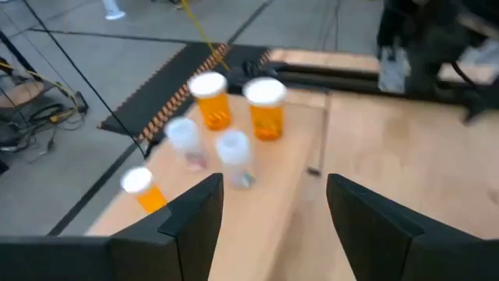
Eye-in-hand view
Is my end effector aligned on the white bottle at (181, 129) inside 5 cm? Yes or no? no
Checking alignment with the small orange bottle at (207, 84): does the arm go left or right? left
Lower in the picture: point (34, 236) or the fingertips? point (34, 236)
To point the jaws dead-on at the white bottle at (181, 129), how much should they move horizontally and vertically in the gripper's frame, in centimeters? 8.6 cm to the left / 2.3 cm down
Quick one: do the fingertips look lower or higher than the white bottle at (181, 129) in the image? lower
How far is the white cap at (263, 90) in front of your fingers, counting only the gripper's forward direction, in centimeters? approx. 19.4 cm
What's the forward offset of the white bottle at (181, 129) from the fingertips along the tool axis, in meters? approx. 0.162 m
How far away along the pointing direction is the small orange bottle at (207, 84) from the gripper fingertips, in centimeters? approx. 22.3 cm
